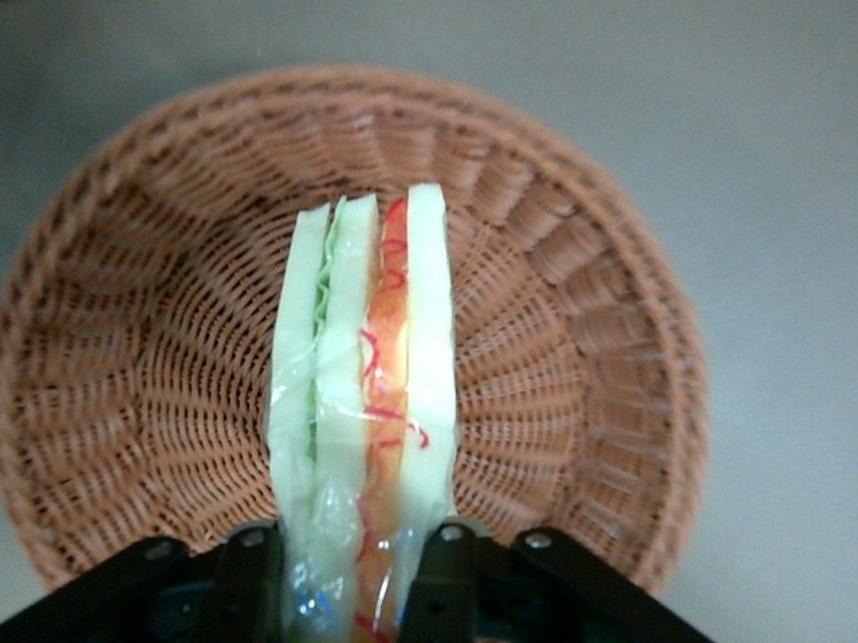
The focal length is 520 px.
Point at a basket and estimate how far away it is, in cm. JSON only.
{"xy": [138, 308], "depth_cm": 23.6}
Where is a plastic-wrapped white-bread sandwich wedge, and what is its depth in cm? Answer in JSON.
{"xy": [362, 414], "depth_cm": 12.6}
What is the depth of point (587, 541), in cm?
23.9
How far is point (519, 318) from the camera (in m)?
0.242
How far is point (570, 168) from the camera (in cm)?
19.1
